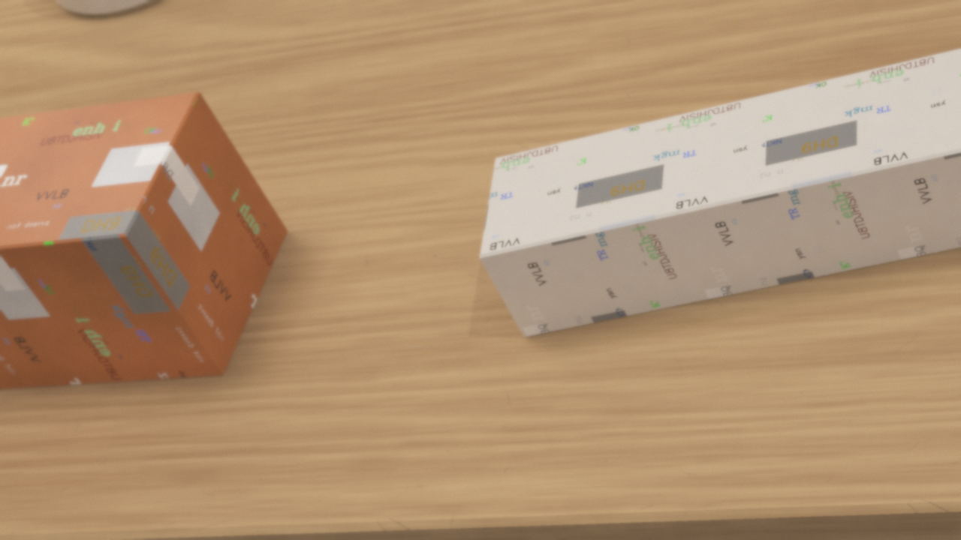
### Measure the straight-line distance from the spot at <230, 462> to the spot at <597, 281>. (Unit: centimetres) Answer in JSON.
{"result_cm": 13.7}

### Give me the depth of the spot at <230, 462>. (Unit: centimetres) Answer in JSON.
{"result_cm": 76.0}

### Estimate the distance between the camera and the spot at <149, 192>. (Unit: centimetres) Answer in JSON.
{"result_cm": 76.2}

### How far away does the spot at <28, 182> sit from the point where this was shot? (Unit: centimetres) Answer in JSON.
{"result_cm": 79.3}

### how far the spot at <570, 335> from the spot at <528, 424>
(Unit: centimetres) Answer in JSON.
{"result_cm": 3.6}

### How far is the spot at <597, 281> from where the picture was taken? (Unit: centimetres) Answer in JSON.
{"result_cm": 72.3}

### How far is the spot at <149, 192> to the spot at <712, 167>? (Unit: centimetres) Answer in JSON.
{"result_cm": 18.6}

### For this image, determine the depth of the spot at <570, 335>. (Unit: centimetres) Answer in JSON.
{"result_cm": 73.7}

